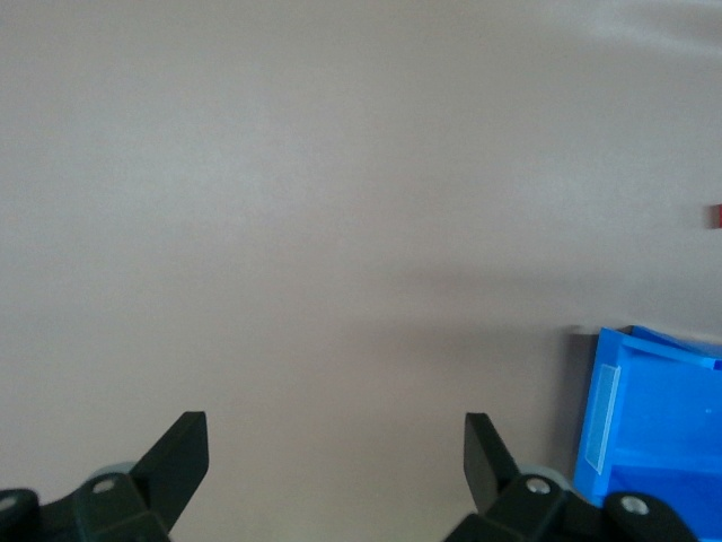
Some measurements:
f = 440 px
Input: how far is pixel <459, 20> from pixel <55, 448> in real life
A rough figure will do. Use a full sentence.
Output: The distance separating pixel <55, 448> and pixel <459, 20> is roughly 86 cm.
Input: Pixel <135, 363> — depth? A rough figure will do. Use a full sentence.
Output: The z-distance from the camera to pixel <135, 363> is 65 cm.
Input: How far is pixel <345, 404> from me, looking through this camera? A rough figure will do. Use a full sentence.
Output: From the lens, pixel <345, 404> is about 66 cm away.
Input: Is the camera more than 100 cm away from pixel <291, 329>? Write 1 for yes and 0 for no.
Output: 0
